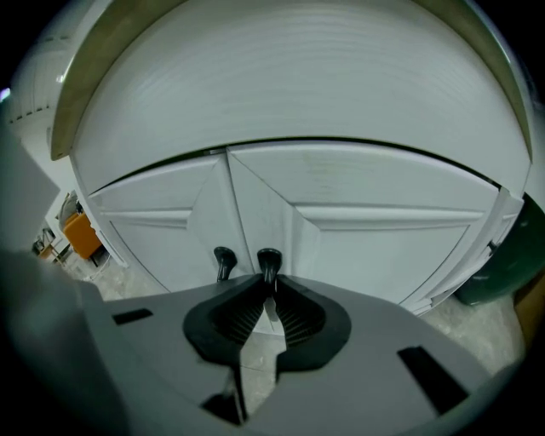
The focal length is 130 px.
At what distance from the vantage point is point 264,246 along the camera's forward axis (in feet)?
0.338

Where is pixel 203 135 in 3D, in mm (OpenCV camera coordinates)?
(-32, -36, 50)

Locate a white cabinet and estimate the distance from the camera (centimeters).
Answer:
(366,220), 8.6 centimeters

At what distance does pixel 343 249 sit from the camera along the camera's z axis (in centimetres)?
10.2

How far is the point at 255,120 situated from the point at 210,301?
0.299ft

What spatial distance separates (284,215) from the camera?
0.090 m

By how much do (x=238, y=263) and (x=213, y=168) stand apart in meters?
0.086

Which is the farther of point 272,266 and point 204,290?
point 272,266

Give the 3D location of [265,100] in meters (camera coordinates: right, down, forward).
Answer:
(-0.003, -0.044, 0.040)

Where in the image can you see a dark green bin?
(509, 255)

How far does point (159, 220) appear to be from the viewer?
90 millimetres

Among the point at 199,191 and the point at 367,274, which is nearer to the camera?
the point at 199,191

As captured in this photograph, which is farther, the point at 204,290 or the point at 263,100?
the point at 204,290

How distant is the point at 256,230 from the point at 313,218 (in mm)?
44

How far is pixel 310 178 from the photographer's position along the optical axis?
74mm

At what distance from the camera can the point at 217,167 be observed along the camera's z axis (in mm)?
61

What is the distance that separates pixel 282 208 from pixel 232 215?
3.3 cm

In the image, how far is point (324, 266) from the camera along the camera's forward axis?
111 mm

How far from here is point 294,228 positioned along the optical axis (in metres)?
0.094
